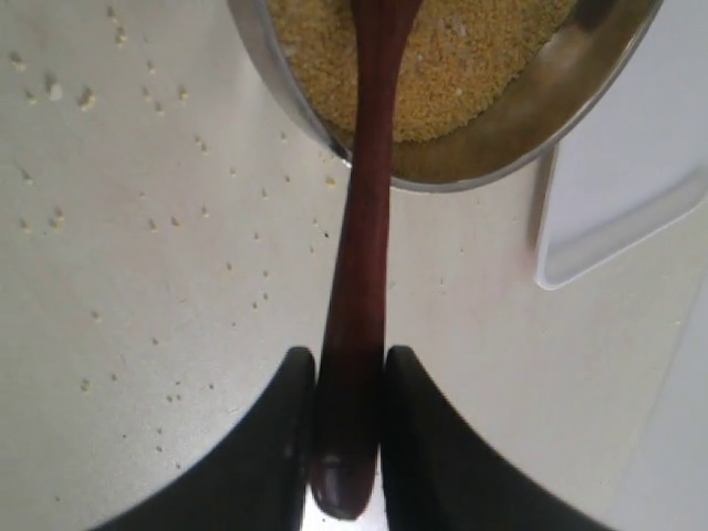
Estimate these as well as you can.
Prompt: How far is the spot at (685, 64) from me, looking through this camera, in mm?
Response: 317 millimetres.

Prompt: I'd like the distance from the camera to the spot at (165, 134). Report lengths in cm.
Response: 16.8 centimetres.

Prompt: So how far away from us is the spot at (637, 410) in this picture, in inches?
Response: 24.9 inches.

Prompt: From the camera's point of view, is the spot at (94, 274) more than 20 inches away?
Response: No.

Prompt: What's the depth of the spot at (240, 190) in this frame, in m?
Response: 0.193 metres.

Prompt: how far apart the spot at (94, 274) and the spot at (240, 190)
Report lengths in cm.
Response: 5.5 centimetres.

